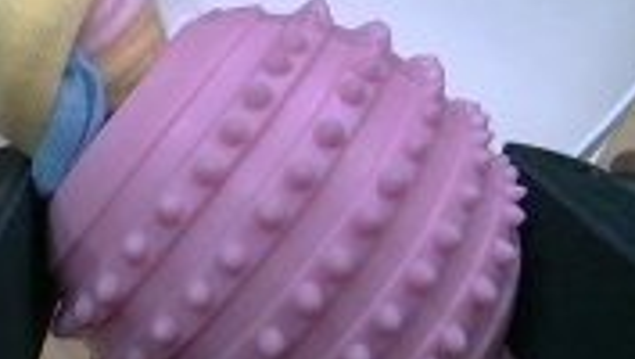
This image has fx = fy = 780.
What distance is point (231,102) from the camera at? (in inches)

It's about 3 in away.

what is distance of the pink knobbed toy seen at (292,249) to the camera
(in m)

Somewhere near 0.08 m.

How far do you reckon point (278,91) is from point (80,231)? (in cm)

Roughly 3 cm in a straight line.

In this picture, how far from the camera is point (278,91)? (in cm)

Looks like 8 cm.

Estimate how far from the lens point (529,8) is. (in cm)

That's 34 cm.

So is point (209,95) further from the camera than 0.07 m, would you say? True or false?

true

